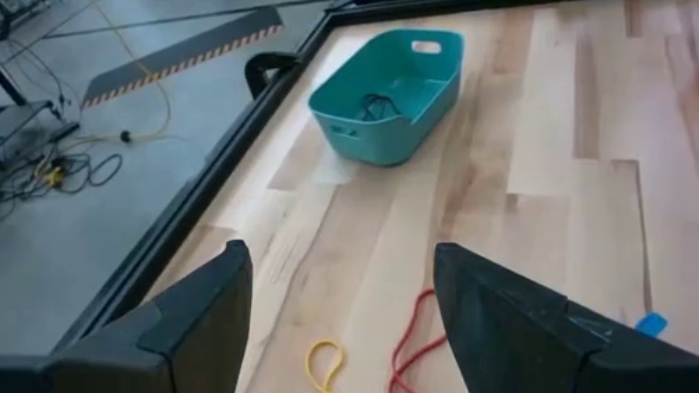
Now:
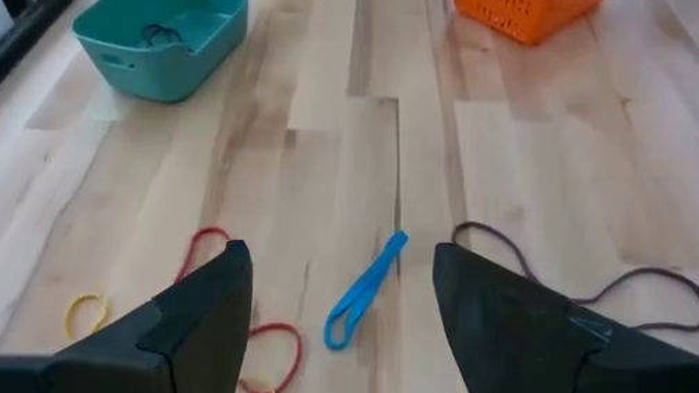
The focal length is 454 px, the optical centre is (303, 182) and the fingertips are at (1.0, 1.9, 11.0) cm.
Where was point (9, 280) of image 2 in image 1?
[259, 322]
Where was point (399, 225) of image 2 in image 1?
[651, 306]
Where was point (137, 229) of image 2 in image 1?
[365, 285]
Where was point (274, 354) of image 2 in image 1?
out of view
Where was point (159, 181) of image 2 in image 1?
[383, 241]
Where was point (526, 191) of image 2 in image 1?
out of view
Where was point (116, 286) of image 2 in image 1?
[349, 336]
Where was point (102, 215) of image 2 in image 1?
[334, 269]
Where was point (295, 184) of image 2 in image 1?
[520, 251]
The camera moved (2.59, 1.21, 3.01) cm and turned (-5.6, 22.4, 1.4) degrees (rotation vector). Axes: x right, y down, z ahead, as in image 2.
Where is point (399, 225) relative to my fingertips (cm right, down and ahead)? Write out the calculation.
Match in image 1: (651, 306)
Lens distortion: small, but there's too little parallax to triangulate reliably
Estimated depth ≈ 29.3 cm
Right of the camera = (x - centre x) * depth / focal length = (399 - 303) * 29.3 / 454 = 6.2 cm
Down from the camera = (y - centre y) * depth / focal length = (225 - 182) * 29.3 / 454 = 2.8 cm
From the fingertips = (right, down, depth) - fingertips = (6.2, 2.8, 29.3) - (1.0, 1.9, 11.0) = (5.2, 0.9, 18.3) cm
Between the fingers? no
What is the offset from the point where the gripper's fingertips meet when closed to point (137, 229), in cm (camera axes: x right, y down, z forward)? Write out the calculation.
Match in image 1: (365, 285)
Lens distortion: small
Corrected for the turn = (365, 285) rotated by (5.6, -22.4, -1.4) degrees = (187, 241)
Parallax in x = 187 - 137 = 50 px
Pixels from centre = 187 - 303 = -116 px
Depth = (focal length * move right - pixels from centre * move ahead) / parallax = (454 * 2.59 - (-116) * 3.01) / 50 = (1175.86 - (-349.16)) / 50 = 1525.02 / 50 = 30.5 cm
Right of the camera = (x - centre x) * depth / focal length = (137 - 303) * 30.5 / 454 = -11.2 cm
Down from the camera = (y - centre y) * depth / focal length = (229 - 182) * 30.5 / 454 = 3.2 cm
From the fingertips = (right, down, depth) - fingertips = (-11.2, 3.2, 30.5) - (1.0, 1.9, 11.0) = (-12.2, 1.3, 19.5) cm
Between the fingers? no
